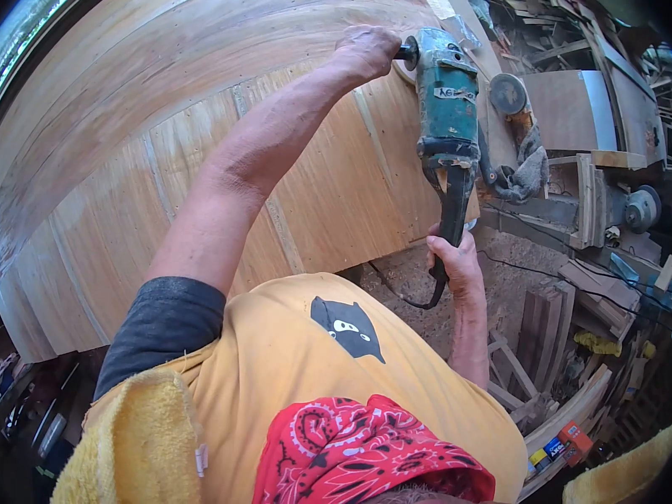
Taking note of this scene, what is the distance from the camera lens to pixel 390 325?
29.7 cm

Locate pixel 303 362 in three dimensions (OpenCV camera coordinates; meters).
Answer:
(-0.024, 0.084, 0.183)

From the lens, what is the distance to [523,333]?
1673mm

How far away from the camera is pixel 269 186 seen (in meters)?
0.27

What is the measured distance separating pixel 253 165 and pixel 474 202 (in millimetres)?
465

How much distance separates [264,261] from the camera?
483 mm

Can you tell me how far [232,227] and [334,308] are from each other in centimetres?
15.3

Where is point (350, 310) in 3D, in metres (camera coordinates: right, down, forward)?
(0.018, 0.071, 0.306)

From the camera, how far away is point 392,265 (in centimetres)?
144.8

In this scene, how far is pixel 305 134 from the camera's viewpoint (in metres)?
0.27

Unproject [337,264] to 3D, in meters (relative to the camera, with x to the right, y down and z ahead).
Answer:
(0.004, 0.024, 0.504)

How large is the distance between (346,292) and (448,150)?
10.33 inches

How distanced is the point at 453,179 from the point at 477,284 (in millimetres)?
171

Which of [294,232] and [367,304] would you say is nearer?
[367,304]

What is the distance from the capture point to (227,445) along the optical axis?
0.11 m

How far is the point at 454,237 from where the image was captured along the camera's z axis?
1.271 ft

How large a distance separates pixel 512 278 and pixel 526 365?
87.4 cm

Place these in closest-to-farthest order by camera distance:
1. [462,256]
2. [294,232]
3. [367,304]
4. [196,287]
[196,287]
[367,304]
[462,256]
[294,232]

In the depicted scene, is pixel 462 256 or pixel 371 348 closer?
pixel 371 348

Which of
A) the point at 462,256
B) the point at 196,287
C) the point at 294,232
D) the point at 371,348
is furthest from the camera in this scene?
the point at 294,232

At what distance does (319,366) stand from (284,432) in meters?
0.07

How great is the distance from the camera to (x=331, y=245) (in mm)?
491
